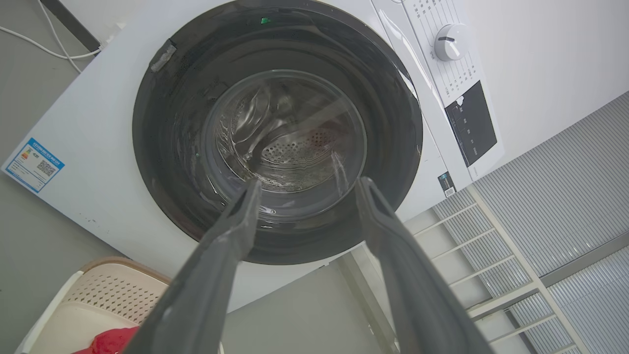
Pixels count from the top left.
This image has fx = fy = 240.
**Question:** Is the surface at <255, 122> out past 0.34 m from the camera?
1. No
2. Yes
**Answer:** 2

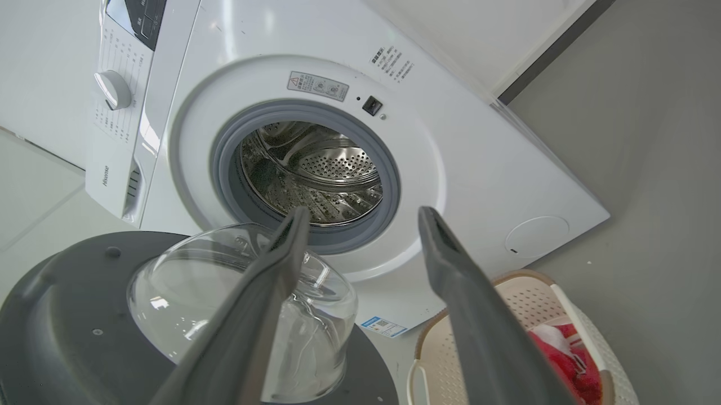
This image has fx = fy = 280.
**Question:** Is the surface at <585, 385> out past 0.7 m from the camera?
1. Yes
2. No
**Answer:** 2

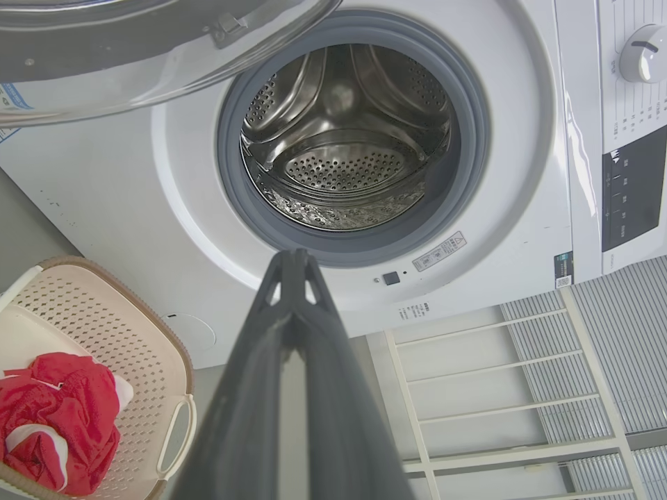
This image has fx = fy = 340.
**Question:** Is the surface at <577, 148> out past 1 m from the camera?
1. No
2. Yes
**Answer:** 1

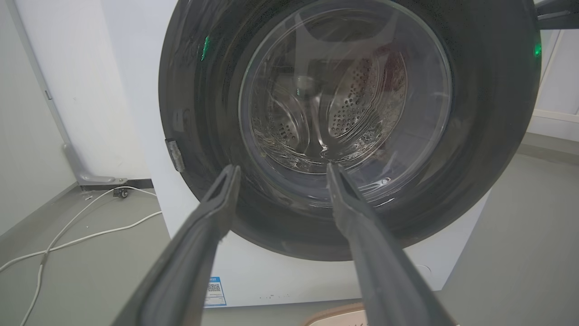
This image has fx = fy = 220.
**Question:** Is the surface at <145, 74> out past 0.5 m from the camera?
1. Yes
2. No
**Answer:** 2

